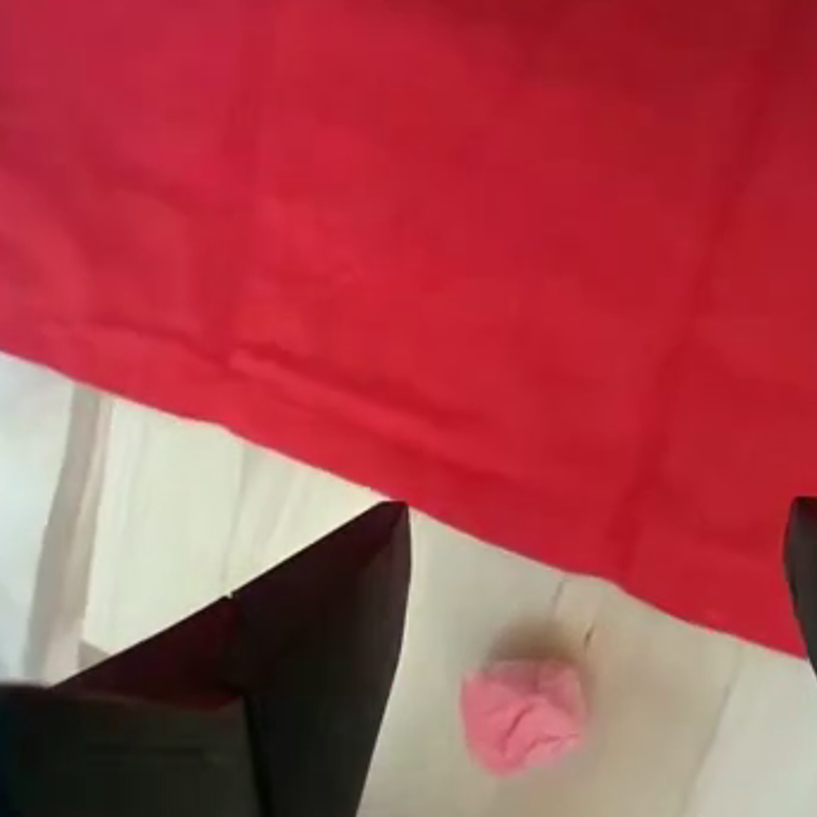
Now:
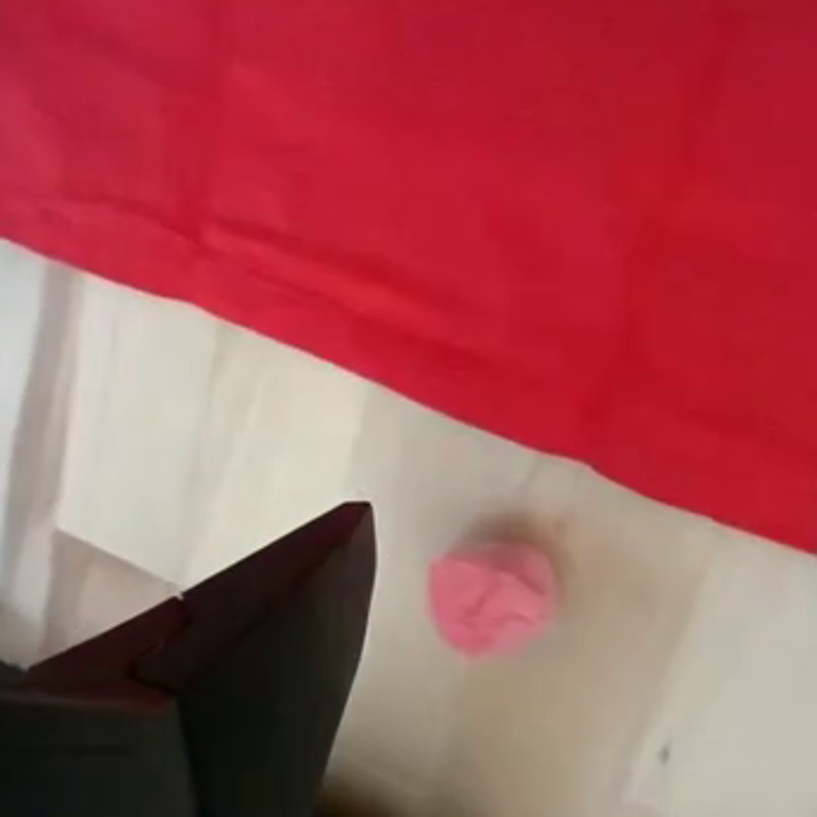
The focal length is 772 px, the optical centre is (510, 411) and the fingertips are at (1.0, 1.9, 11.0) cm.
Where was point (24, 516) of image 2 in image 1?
[49, 628]
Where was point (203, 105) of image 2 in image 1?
[229, 235]
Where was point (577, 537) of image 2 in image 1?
[605, 656]
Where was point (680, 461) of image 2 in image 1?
[705, 581]
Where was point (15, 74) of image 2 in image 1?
[47, 206]
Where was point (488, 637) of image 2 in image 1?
[519, 758]
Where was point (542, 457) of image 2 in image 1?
[568, 576]
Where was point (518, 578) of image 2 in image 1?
[549, 700]
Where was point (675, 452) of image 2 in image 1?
[700, 572]
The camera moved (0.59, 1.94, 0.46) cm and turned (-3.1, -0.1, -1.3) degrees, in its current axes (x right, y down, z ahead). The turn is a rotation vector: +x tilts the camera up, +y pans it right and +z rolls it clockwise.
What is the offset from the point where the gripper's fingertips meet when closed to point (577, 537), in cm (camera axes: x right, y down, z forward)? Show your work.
In image 1: (605, 656)
Lens distortion: small
Without the rotation = (605, 656) rotated by (3.1, 0.1, 1.3) degrees = (600, 613)
Parallax in y = 613 - 537 = 76 px
Pixels from centre = 613 - 411 = 202 px
Depth = (focal length × move down - pixels from centre × move ahead) / parallax = (772 × 1.94 - 202 × 0.46) / 76 = (1497.68 - 92.92) / 76 = 1404.76 / 76 = 18.5 cm
Right of the camera = (x - centre x) × depth / focal length = (577 - 510) × 18.5 / 772 = 1.6 cm
Down from the camera = (y - centre y) × depth / focal length = (537 - 411) × 18.5 / 772 = 3.0 cm
From the fingertips = (right, down, depth) - fingertips = (1.6, 3.0, 18.5) - (1.0, 1.9, 11.0) = (0.6, 1.1, 7.5) cm
Between the fingers? no
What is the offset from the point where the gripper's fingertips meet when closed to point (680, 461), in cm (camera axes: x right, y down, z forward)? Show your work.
In image 1: (705, 581)
Lens distortion: small
Without the rotation = (705, 581) rotated by (3.1, 0.1, 1.3) degrees = (701, 542)
Parallax in y = 542 - 461 = 81 px
Pixels from centre = 542 - 411 = 131 px
Depth = (focal length × move down - pixels from centre × move ahead) / parallax = (772 × 1.94 - 131 × 0.46) / 81 = (1497.68 - 60.26) / 81 = 1437.42 / 81 = 17.7 cm
Right of the camera = (x - centre x) × depth / focal length = (680 - 510) × 17.7 / 772 = 3.9 cm
Down from the camera = (y - centre y) × depth / focal length = (461 - 411) × 17.7 / 772 = 1.1 cm
From the fingertips = (right, down, depth) - fingertips = (3.9, 1.1, 17.7) - (1.0, 1.9, 11.0) = (2.9, -0.8, 6.7) cm
Between the fingers? no
